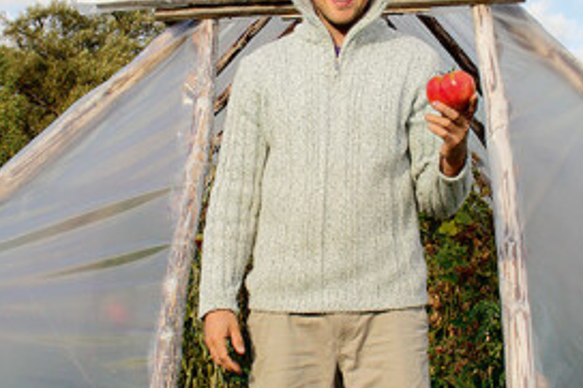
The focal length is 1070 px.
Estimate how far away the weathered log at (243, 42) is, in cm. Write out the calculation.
Edges: (269, 16), (216, 74)
Physical size ≈ 35.1 cm
Size in pixels = sqrt((269 - 216)^2 + (74 - 16)^2) = 79 px
Depth = focal length * physical size / size in pixels = 1070 * 35.1 / 79 = 475.4 cm
